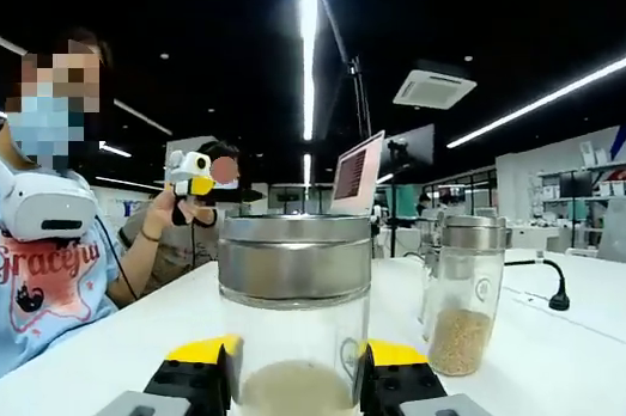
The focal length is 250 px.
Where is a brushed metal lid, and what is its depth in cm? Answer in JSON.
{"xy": [293, 255], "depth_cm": 7.0}
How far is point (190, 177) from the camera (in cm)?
45.6
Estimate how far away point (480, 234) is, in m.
0.137
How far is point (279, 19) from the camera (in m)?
1.771
